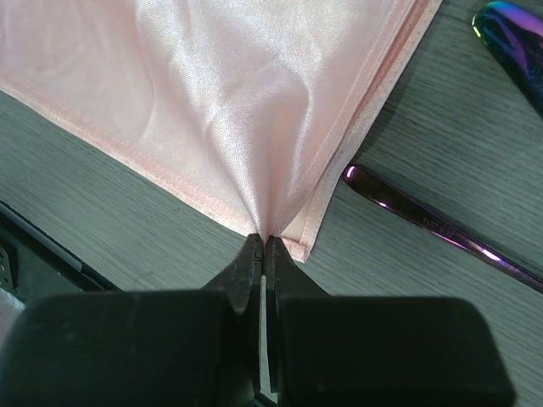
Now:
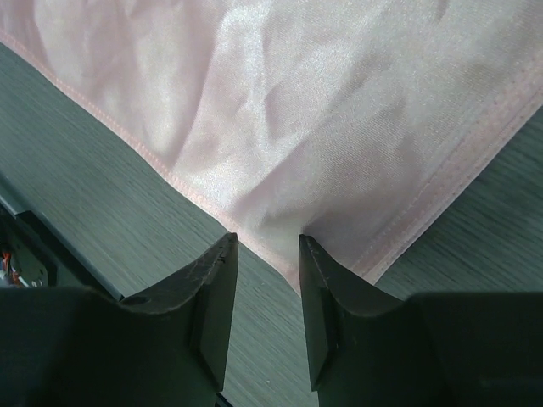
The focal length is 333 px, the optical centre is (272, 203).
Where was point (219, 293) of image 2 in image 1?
on the gripper
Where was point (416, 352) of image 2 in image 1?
on the gripper
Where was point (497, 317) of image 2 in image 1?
on the gripper
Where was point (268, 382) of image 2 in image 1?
hidden
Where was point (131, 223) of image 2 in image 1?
[76, 181]
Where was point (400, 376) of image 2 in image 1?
on the gripper
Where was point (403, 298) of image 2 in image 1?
on the gripper
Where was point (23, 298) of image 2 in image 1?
on the gripper
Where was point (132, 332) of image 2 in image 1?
on the gripper
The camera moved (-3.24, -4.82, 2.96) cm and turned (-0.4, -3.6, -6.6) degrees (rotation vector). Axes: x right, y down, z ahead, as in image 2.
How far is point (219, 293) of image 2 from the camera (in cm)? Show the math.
Same point in image 1: it moves with the camera, so can't triangulate
Depth by eye ≈ 10.0 cm
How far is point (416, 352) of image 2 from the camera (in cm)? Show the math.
Same point in image 1: it moves with the camera, so can't triangulate
Depth by eye ≈ 3.7 cm
